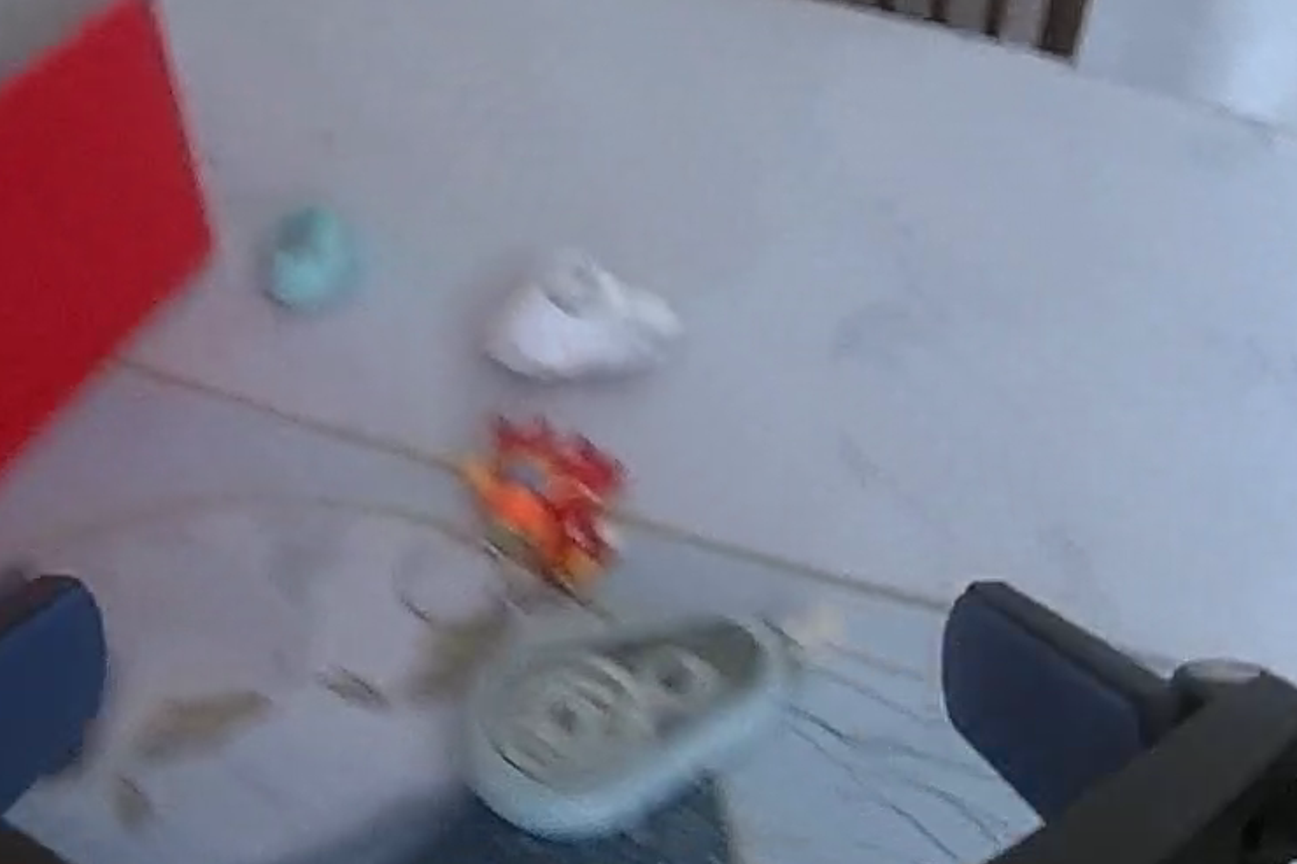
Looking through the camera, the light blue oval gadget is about 29.4 cm away.
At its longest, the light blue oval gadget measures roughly 7.5 cm.
